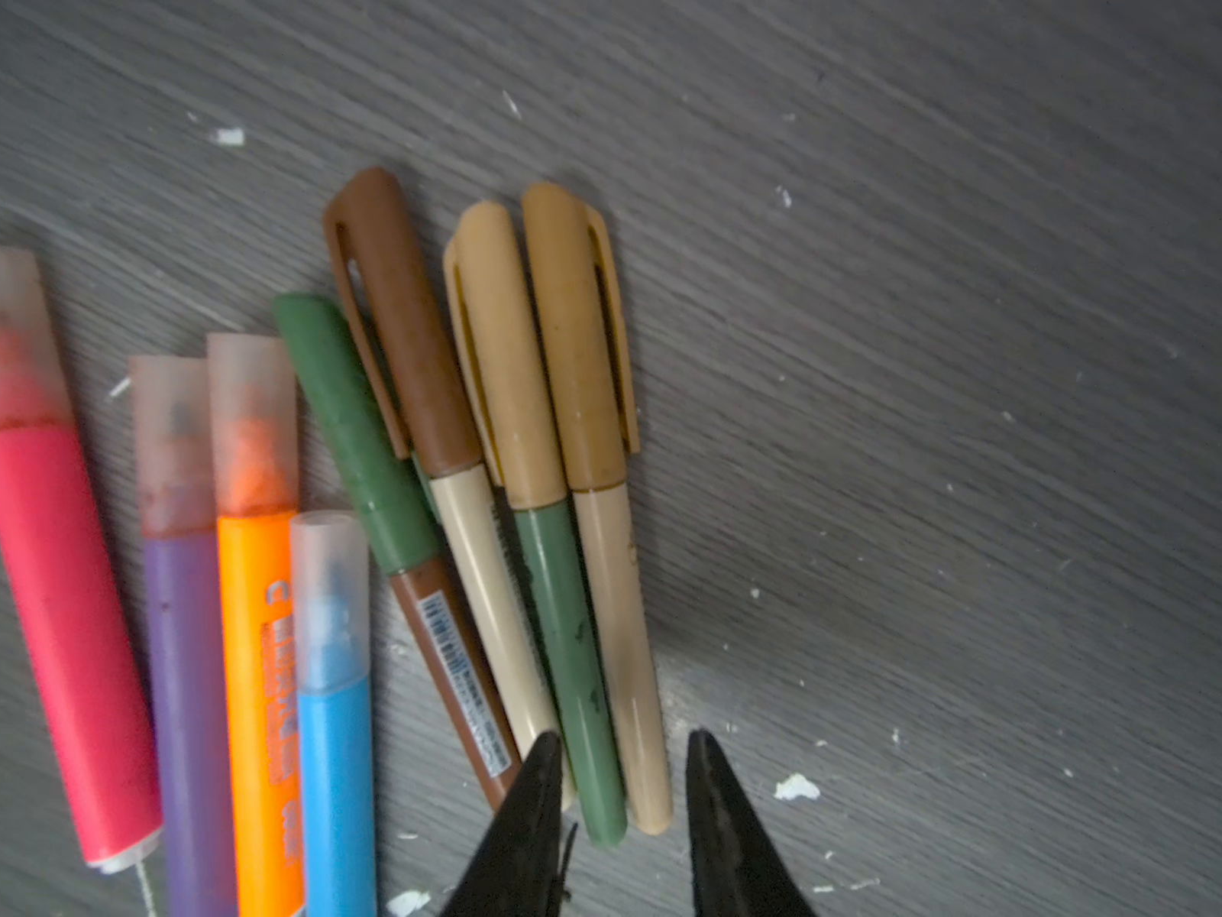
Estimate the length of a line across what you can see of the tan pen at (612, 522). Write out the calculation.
Real size ~ 13.7 cm
Edges: (560, 186), (661, 832)
Size in pixels = sqrt((661 - 560)**2 + (832 - 186)**2) = 654 px
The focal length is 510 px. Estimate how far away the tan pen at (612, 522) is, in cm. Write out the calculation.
Depth = focal length * real size / size in pixels = 510 * 13.7 / 654 = 10.7 cm
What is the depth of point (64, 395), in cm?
11.5
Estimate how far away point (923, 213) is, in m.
0.112
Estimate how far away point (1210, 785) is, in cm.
12.9
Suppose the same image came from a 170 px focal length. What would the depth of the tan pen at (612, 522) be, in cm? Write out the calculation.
Depth = focal length * real size / size in pixels = 170 * 13.7 / 654 = 3.6 cm
